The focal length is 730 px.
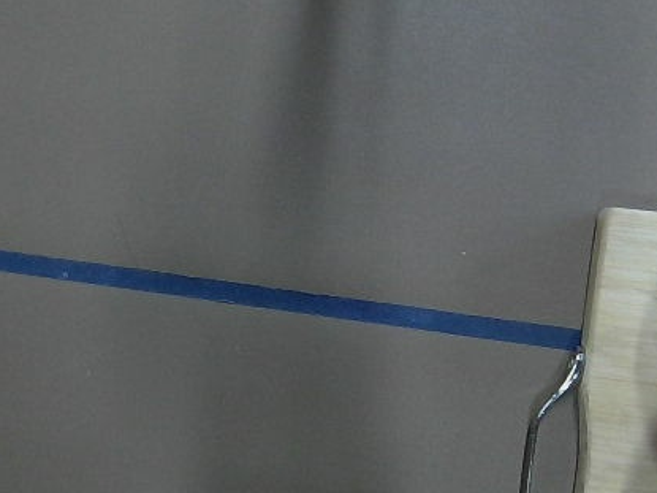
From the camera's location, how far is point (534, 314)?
0.32 meters

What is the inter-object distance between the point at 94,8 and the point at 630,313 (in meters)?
0.28

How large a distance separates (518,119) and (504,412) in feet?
0.43

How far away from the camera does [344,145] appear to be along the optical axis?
1.106ft

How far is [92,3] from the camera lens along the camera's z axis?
354 millimetres

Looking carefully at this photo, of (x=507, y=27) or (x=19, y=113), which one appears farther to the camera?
(x=19, y=113)

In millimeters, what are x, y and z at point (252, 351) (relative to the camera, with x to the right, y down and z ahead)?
(-35, 48, 340)

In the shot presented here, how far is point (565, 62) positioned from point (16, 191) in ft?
0.86

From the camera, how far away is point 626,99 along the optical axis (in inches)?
12.67

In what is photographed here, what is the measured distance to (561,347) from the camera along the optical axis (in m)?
0.32

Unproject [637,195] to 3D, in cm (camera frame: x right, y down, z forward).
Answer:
(13.8, -2.3, 32.0)

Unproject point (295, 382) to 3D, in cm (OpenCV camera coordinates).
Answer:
(-1.5, 6.3, 33.7)

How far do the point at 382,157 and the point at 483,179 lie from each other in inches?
1.85

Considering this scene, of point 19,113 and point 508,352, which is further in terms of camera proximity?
point 19,113

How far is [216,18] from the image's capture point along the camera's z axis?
0.35 m

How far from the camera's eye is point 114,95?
0.35 meters

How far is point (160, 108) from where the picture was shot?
1.143 ft

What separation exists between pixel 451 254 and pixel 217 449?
0.462ft

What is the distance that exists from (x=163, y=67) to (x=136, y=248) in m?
0.09

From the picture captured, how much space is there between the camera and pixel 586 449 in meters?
0.31
